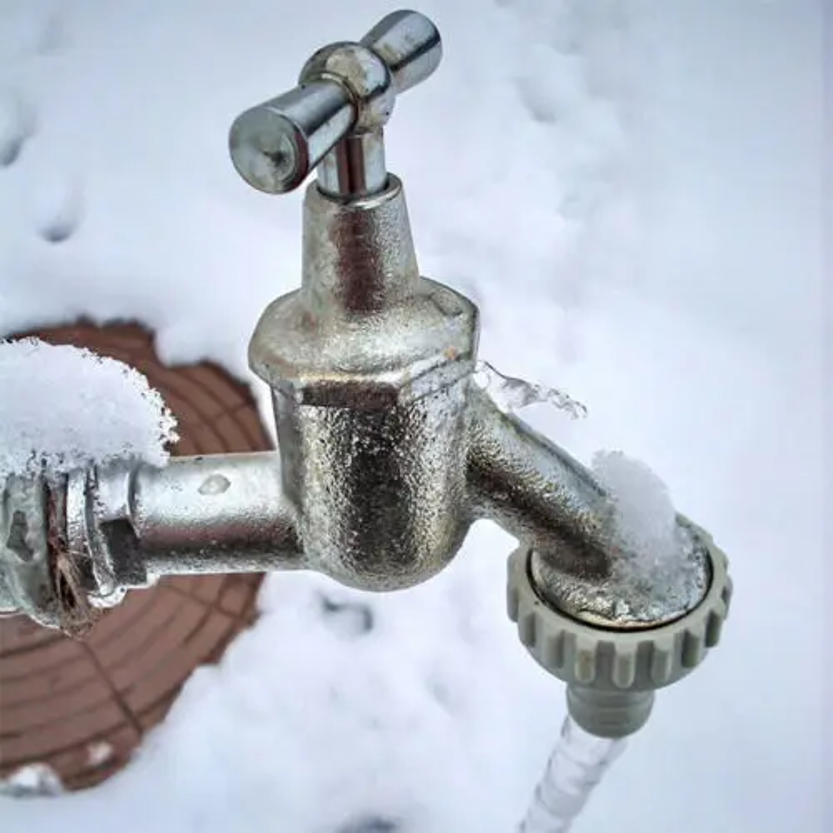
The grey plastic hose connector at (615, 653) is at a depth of 31.5 cm.
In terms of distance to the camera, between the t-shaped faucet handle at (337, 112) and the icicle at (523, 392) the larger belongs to the icicle.
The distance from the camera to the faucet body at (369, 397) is 27.3 cm.
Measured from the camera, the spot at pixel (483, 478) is 30.0 cm away.
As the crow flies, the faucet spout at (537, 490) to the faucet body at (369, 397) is 4.4 cm.
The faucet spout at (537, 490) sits 30.3 cm from the camera.
